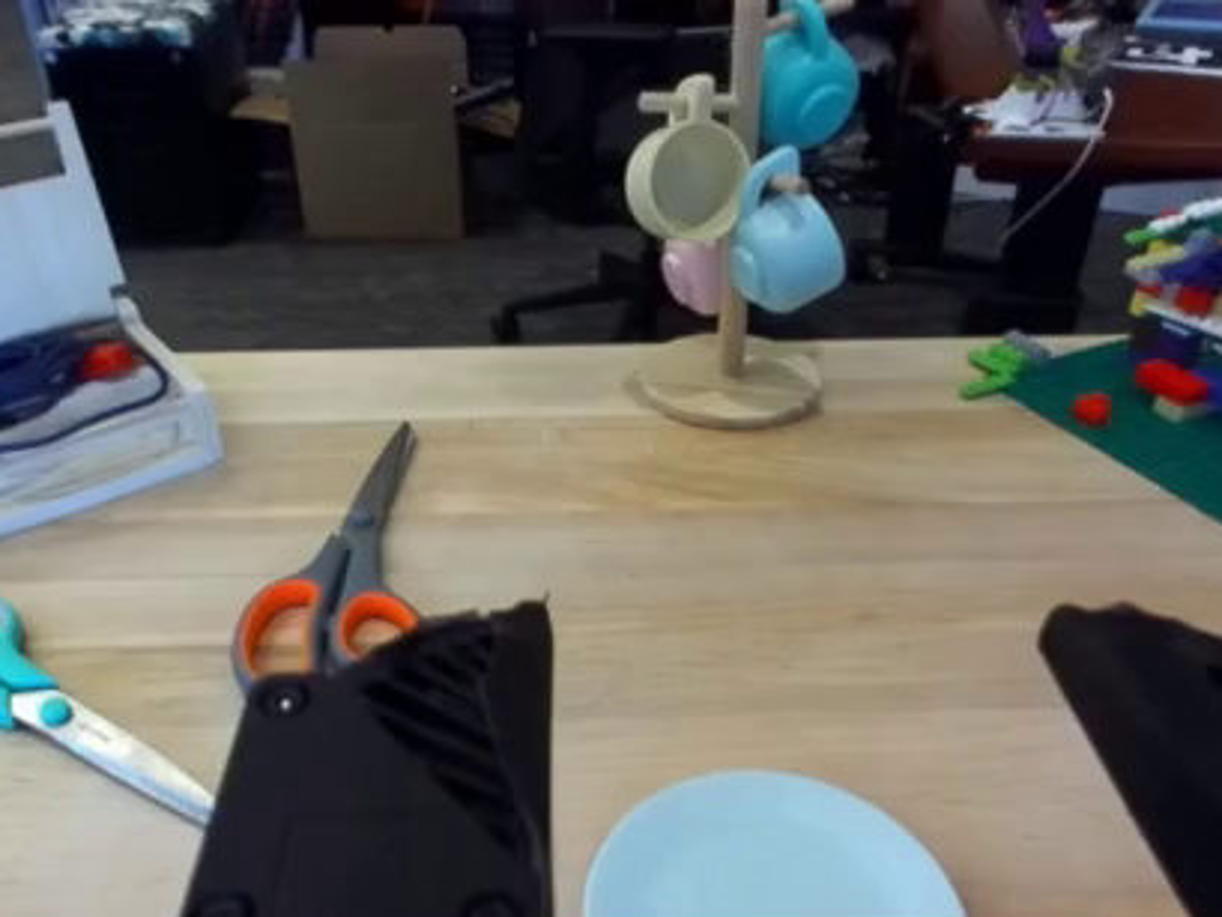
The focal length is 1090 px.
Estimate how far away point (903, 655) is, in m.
0.434
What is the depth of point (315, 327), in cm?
269.5
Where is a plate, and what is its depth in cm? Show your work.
Location: (751, 849)
Edge pixels: (602, 849), (928, 851)
Size in the image = √((928 - 602)² + (851 - 849)²) = 326 px
True size ≈ 10.4 cm
Depth = focal length × true size / size in the image = 1090 × 10.4 / 326 = 34.8 cm
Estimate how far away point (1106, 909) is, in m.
0.339
